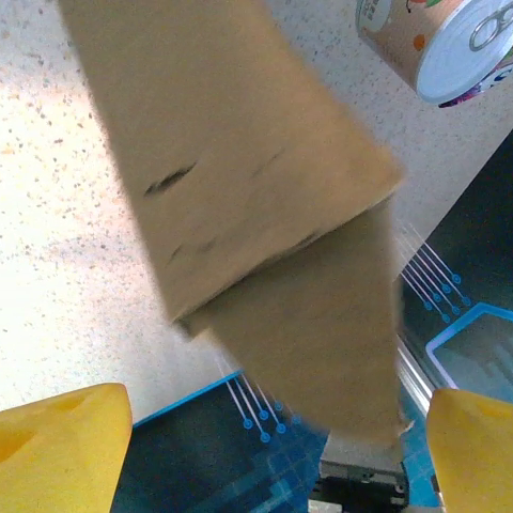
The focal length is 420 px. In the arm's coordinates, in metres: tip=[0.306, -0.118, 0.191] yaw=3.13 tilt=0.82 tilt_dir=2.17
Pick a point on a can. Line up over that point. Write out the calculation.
Can: pixel (441, 45)
Where the gripper would land: above the picture
Gap right in the picture ~ 0.173 m
Gap up in the picture ~ -0.051 m
Picture right, in the arm's axes = (cos(yaw), sin(yaw)) = (cos(3.13), sin(3.13)) = (-1.000, 0.012)
Picture up, in the arm's axes = (-sin(yaw), cos(yaw)) = (-0.012, -1.000)
Move = gap right * picture right + gap up * picture up = 0.173 * (-1.000, 0.012) + (-0.051) * (-0.012, -1.000) = (-0.172, 0.053) m
Target = tip + move = (0.306, -0.118) + (-0.172, 0.053) = (0.134, -0.065) m
Distance to move = sqrt((-0.172)**2 + 0.053**2) = 0.180 m
Lined up before the move (within 0.02 m)? 0.180 >= 0.02, so no
